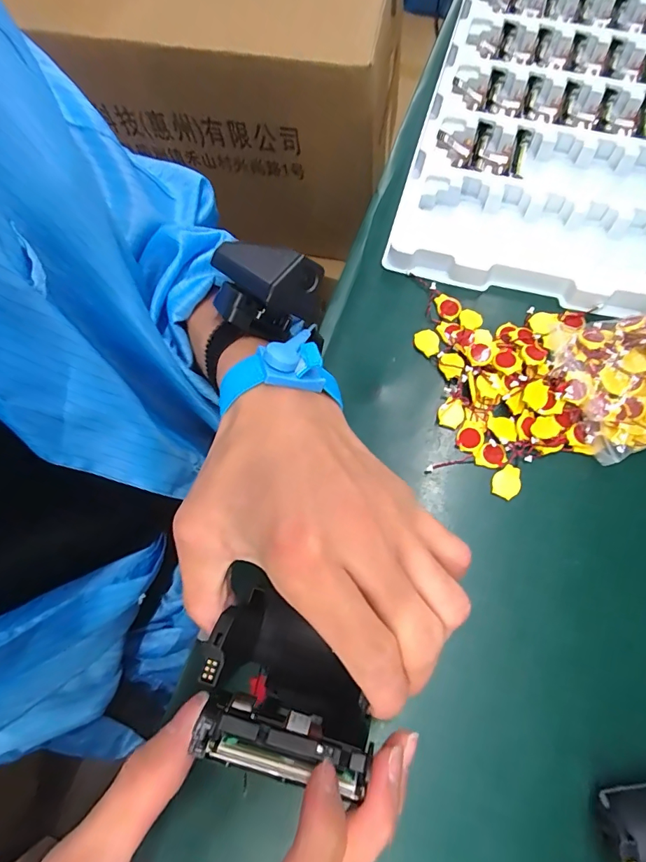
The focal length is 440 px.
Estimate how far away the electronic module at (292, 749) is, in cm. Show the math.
Edge pixels: (197, 721), (369, 774)
Physical size ~ 7.1 cm
Size in the image = sqrt((369 - 197)**2 + (774 - 721)**2) = 180 px
Depth = focal length * physical size / size in the image = 440 * 7.1 / 180 = 17.4 cm
